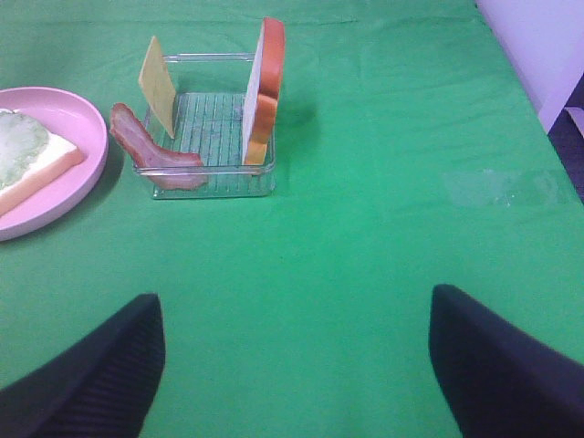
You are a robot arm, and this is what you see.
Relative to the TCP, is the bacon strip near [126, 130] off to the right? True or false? false
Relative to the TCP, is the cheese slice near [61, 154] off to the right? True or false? false
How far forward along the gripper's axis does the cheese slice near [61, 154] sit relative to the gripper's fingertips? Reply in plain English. 14.2 inches or so.
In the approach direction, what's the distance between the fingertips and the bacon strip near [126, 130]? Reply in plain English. Approx. 12.4 inches.
